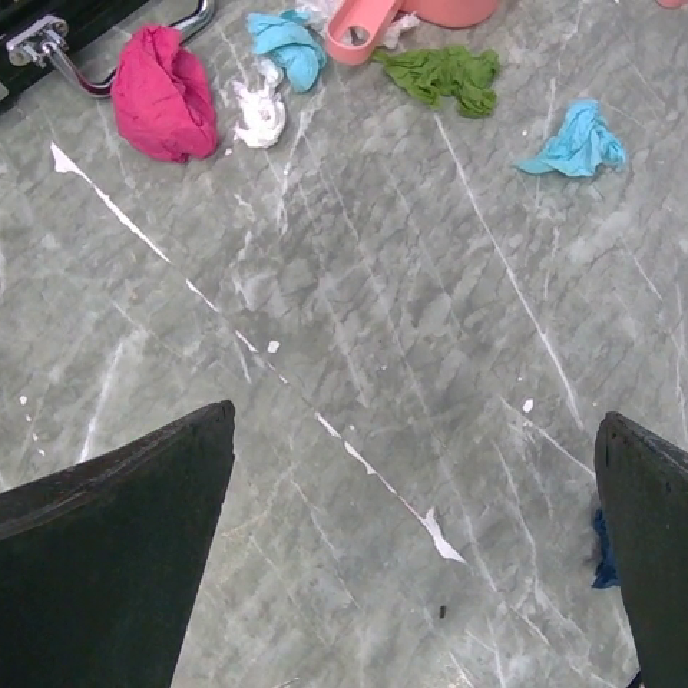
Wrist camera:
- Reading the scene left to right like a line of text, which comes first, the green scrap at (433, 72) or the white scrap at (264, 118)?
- the white scrap
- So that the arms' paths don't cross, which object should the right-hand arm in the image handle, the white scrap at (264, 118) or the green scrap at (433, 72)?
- the green scrap
